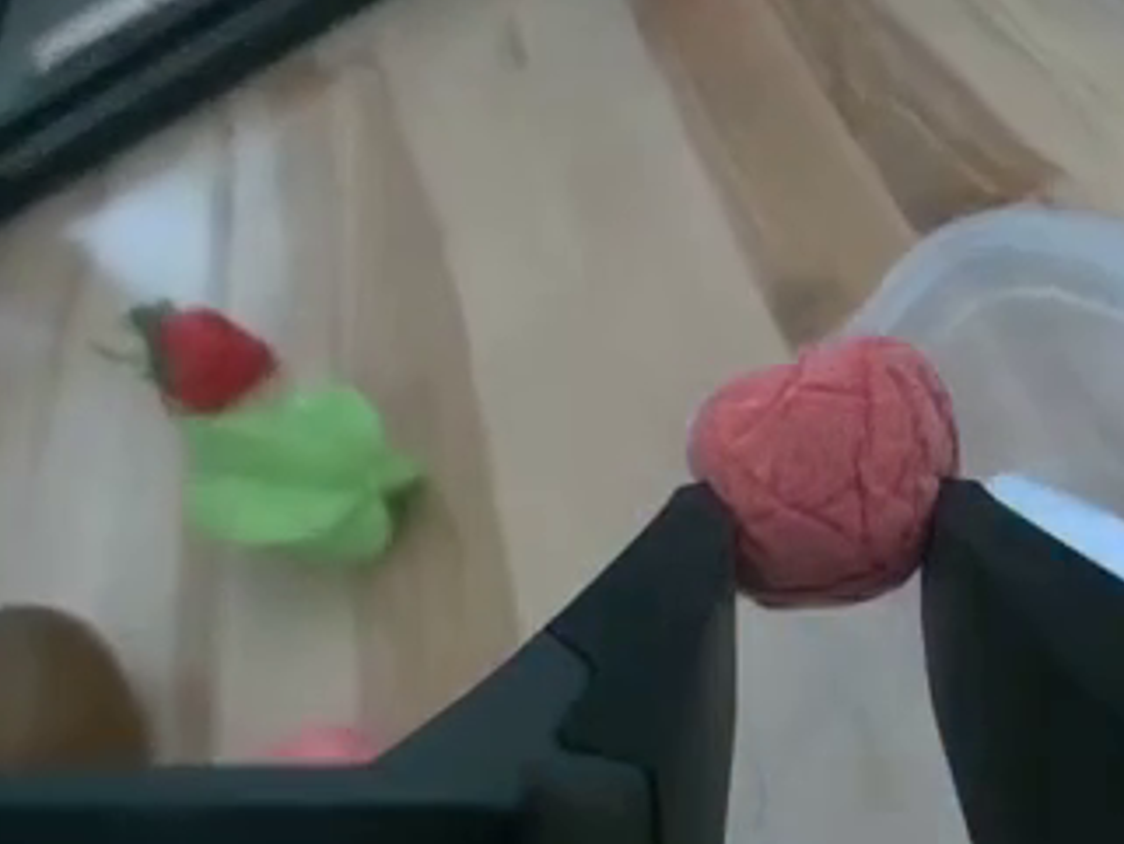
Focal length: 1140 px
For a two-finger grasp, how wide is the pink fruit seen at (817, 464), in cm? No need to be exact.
around 2 centimetres

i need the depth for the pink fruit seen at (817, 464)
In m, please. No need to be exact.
around 0.10 metres

